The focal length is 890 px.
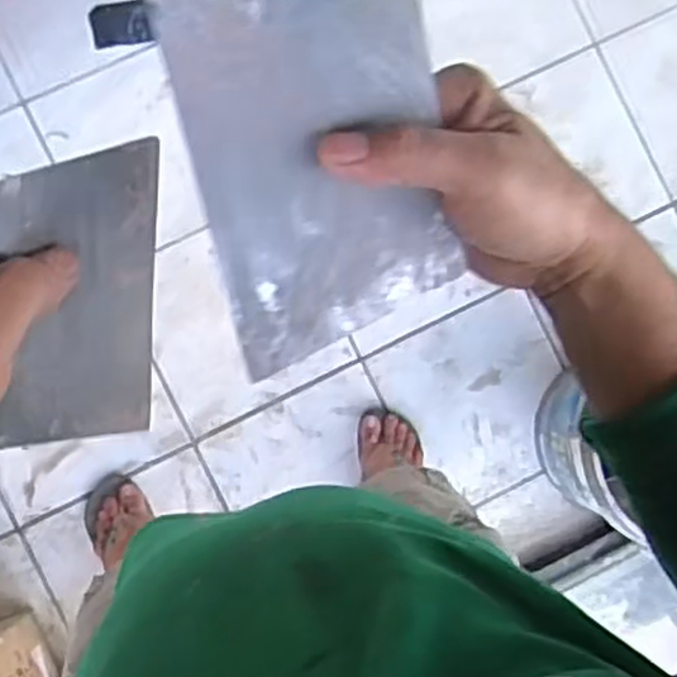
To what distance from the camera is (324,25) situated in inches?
12.99

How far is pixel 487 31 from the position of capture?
1.591 meters

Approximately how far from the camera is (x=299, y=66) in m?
0.331

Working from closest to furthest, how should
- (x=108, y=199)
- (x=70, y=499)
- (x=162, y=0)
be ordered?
(x=162, y=0) < (x=108, y=199) < (x=70, y=499)

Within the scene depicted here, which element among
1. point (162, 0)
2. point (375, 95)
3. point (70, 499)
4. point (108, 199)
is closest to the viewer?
point (162, 0)

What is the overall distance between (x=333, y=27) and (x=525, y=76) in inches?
52.34

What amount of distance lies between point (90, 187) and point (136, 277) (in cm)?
4.7

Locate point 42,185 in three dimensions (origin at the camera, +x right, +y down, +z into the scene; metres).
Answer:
(-0.119, -0.061, 0.365)

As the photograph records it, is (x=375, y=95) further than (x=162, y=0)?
Yes

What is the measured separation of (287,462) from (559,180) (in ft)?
3.647

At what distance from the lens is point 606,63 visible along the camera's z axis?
5.127 feet

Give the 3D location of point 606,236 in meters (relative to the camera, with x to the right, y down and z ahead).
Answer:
(0.109, -0.042, 0.364)

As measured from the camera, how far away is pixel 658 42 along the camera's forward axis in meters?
1.566

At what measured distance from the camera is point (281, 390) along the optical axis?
1.440 metres

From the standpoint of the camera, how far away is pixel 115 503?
4.577 feet

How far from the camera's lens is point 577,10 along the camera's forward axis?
62.34 inches

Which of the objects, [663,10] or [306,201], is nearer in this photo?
[306,201]

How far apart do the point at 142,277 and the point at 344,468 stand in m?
1.047

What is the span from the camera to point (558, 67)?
5.151 ft

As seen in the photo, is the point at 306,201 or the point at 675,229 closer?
the point at 306,201

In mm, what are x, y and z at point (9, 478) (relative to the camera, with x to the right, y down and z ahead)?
(-516, 221, 1406)

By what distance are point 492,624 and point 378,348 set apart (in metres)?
1.117

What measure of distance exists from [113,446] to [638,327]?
116.0cm
